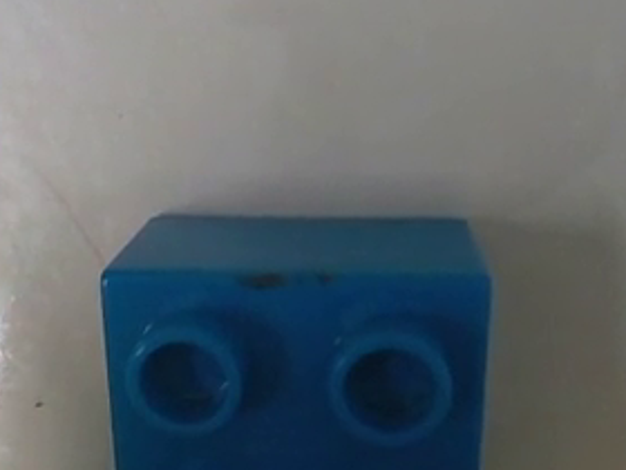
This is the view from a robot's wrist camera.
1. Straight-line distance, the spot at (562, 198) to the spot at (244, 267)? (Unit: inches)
1.3 inches.
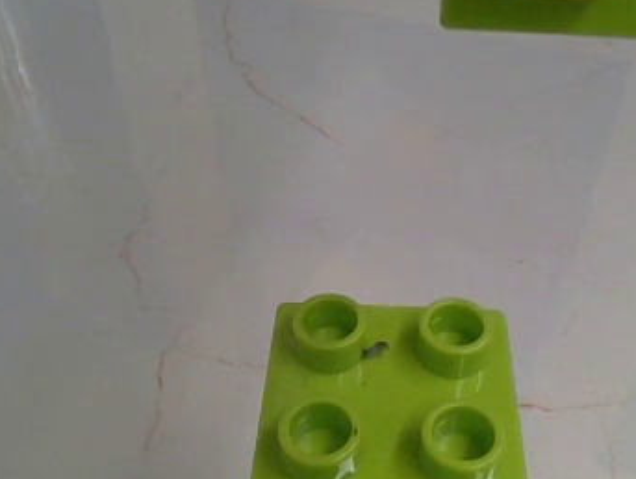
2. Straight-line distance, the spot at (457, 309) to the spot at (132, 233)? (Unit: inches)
7.8 inches.
